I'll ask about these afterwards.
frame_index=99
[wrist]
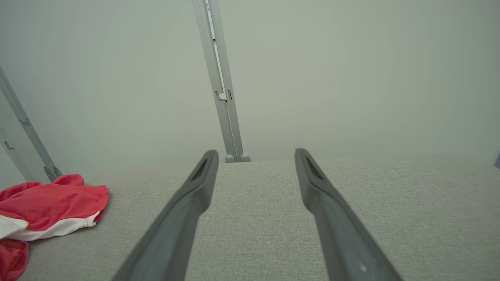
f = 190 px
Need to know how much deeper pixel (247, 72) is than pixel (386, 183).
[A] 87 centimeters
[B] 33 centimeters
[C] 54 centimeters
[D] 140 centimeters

B

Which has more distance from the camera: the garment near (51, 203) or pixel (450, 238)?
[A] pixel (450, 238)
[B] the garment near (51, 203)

B

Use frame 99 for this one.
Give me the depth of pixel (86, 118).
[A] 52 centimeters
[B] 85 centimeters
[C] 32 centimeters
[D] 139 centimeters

B

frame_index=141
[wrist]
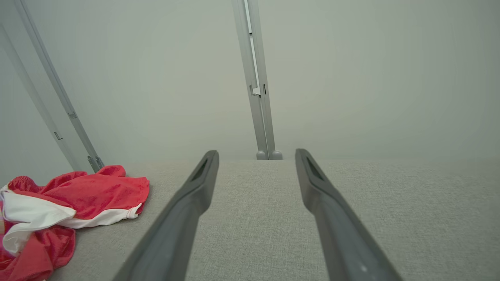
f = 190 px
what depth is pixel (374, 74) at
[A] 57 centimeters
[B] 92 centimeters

A

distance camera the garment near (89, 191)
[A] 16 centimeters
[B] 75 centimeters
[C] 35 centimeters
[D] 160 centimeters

C

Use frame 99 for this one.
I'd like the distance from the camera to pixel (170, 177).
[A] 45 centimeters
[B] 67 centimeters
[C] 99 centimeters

A

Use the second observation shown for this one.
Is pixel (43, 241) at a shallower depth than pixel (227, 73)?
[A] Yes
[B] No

A

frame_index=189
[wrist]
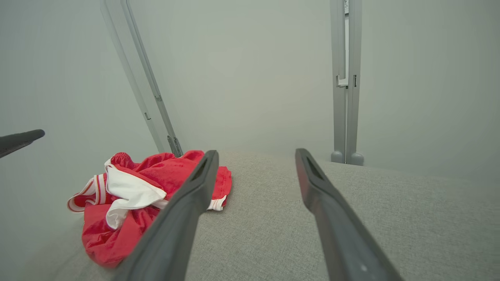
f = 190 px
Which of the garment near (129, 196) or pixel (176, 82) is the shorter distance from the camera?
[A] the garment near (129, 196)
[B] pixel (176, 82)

A

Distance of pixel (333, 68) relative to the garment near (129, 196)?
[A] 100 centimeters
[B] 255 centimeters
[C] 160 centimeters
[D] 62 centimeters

D

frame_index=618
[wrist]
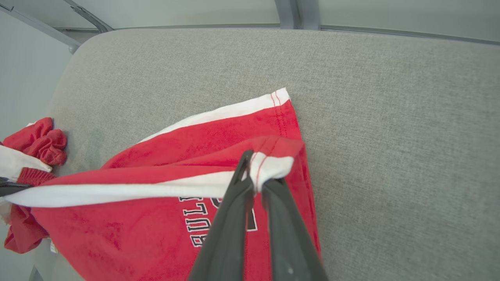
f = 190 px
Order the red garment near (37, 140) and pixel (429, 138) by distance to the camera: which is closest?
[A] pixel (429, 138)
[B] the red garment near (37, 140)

A

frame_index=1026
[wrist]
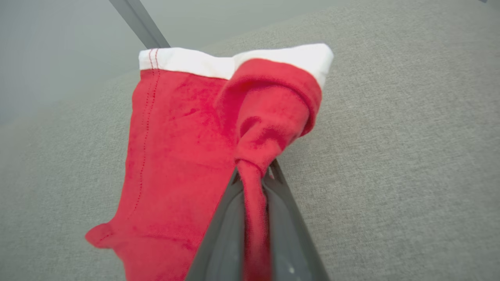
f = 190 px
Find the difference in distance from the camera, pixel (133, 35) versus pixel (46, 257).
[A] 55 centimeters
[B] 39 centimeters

B

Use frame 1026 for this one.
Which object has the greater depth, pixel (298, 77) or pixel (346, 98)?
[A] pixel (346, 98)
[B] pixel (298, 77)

A

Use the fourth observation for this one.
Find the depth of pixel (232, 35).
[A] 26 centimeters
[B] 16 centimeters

A

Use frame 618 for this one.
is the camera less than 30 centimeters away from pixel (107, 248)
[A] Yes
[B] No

A

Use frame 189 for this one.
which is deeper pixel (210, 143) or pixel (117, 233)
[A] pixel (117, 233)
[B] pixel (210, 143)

B

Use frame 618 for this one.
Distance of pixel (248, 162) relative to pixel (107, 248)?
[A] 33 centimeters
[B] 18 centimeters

B

